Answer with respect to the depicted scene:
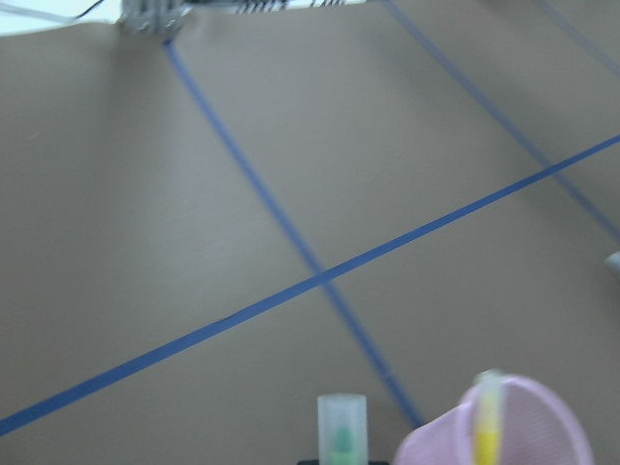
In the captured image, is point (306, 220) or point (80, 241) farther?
point (306, 220)

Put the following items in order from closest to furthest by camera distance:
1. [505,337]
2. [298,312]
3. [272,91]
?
[298,312]
[505,337]
[272,91]

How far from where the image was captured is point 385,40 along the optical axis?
673mm

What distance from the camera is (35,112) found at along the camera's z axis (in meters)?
0.441

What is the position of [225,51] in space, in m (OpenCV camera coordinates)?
(-0.101, -0.217, 0.565)

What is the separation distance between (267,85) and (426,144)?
7.95 inches

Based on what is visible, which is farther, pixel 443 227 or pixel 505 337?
pixel 443 227

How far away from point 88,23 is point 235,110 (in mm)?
198

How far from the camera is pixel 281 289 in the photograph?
0.400 meters

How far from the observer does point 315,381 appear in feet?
1.185

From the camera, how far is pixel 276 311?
15.23 inches

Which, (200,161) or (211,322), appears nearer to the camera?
(211,322)

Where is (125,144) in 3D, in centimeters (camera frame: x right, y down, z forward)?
(-17.5, -8.3, 44.6)

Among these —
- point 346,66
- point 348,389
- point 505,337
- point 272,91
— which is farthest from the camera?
point 346,66

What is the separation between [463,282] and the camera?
456mm

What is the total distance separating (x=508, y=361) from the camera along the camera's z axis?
0.417 meters

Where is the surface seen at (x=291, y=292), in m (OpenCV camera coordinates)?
(-0.016, 0.051, 0.401)

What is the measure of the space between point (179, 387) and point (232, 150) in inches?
9.53

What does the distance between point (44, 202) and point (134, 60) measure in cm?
20.9

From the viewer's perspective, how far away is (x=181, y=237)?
404mm

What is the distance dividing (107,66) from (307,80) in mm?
225

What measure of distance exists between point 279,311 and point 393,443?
0.438 ft

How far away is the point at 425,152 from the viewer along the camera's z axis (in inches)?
21.83
